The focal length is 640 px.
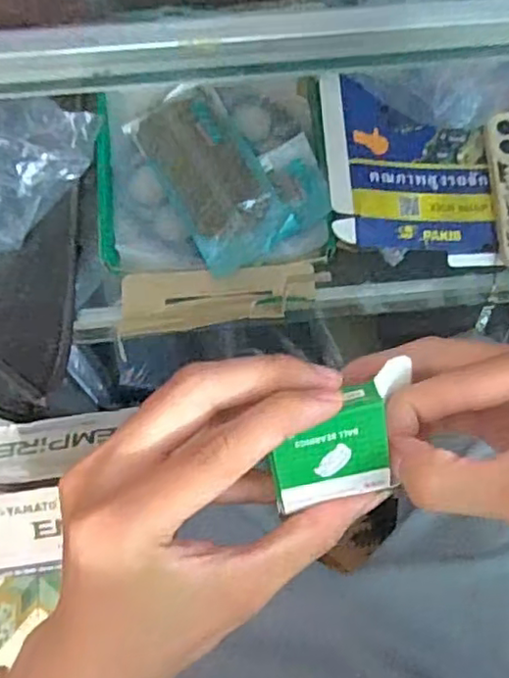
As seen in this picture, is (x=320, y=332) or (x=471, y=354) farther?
(x=320, y=332)

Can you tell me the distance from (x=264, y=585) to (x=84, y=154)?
55.7cm

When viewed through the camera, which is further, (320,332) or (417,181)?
(320,332)

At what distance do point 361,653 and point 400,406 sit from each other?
1.038ft

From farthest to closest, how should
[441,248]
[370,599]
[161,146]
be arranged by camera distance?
1. [161,146]
2. [441,248]
3. [370,599]

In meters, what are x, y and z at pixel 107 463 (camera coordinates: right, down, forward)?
(-0.049, 0.043, 0.222)

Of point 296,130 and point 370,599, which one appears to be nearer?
point 370,599

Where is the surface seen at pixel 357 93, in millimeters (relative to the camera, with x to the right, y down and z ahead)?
(104, -242, 638)

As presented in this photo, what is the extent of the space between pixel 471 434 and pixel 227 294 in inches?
14.70

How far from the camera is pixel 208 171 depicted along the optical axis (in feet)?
2.115

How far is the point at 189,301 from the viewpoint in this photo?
632 mm

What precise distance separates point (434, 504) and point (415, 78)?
503 millimetres

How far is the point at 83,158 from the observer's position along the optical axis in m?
0.686

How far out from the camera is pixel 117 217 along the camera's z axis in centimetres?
68.9

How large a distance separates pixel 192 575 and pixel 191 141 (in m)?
0.518

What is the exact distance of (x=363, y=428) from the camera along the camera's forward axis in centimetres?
23.1

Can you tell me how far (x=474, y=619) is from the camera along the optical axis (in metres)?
0.476

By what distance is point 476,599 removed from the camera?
48.3 centimetres

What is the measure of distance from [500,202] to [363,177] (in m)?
0.136

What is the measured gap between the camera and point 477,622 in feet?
1.557

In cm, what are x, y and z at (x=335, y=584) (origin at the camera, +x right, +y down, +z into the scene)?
(6.7, 20.2, 50.7)

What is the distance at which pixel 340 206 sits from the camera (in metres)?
0.609

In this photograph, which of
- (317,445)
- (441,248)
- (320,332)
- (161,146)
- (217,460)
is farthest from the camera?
(320,332)
